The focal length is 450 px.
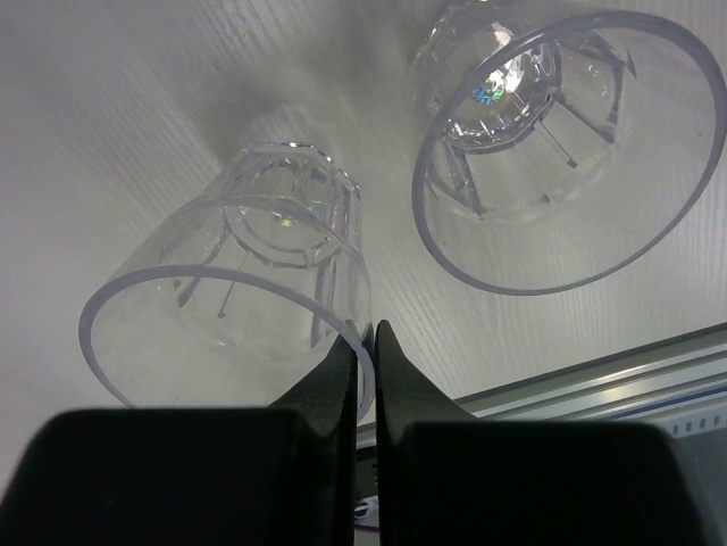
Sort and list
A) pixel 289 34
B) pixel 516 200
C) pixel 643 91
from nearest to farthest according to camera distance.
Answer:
pixel 289 34
pixel 643 91
pixel 516 200

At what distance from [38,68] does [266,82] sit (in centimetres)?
9.0

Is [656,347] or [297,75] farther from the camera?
[656,347]

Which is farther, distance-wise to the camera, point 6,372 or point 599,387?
point 599,387

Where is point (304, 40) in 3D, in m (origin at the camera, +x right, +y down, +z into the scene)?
(-0.026, -0.093, 0.175)

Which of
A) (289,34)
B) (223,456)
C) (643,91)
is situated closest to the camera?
(223,456)

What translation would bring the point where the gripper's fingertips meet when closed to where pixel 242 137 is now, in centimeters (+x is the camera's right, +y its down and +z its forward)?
(-5.6, -8.0, 5.0)

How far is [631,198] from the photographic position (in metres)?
0.230

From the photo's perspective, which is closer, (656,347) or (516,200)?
(516,200)

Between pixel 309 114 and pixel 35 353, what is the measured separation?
0.243 m

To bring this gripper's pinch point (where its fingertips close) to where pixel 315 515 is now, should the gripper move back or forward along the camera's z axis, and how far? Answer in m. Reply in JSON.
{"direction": "back", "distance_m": 0.097}

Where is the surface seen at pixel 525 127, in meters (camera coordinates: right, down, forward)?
(0.071, -0.067, 0.203)

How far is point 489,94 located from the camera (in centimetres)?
19.2

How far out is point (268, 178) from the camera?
0.628ft

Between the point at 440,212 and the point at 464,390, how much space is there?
16.3 cm

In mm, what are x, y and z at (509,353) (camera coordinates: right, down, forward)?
(97, 54, 309)

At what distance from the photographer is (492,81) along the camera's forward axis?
18.9cm

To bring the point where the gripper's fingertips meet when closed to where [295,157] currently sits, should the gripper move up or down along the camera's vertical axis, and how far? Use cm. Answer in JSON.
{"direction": "up", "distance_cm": 7.2}

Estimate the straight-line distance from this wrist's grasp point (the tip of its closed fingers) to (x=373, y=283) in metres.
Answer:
0.112

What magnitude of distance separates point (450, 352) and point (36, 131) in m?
0.257

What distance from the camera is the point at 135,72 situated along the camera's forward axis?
17.9cm

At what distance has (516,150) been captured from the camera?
210 millimetres

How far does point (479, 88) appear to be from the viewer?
190 millimetres

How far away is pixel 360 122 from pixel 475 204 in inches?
2.88

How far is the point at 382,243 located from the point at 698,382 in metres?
0.287

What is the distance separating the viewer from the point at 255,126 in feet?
0.643

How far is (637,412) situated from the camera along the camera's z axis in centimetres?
36.3
